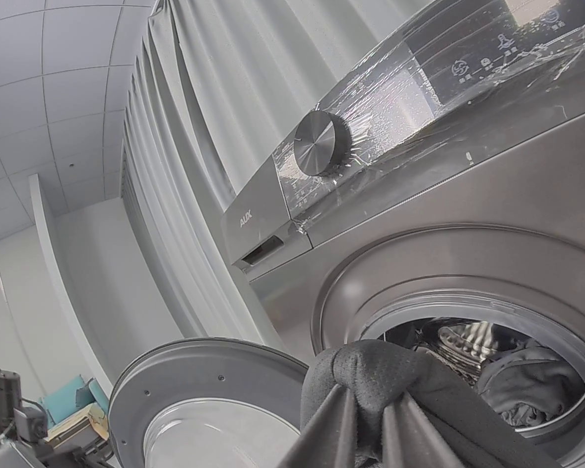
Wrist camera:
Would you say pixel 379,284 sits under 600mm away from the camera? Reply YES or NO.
YES

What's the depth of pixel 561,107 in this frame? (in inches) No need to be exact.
3in

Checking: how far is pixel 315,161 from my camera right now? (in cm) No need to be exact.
23cm

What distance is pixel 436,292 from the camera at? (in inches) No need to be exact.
8in

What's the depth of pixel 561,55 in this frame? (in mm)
74mm

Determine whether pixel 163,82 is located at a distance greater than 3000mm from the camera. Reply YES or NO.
NO

